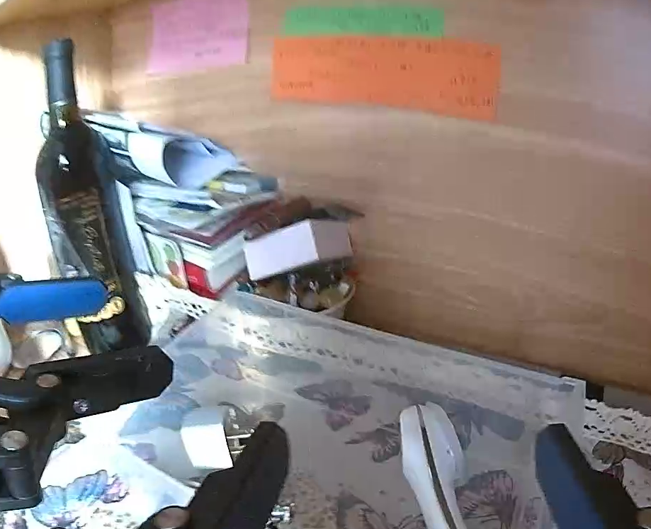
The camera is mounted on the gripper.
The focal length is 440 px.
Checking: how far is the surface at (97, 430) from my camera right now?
292 millimetres

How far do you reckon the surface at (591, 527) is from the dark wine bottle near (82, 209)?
368 millimetres

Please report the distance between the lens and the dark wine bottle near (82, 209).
313 millimetres

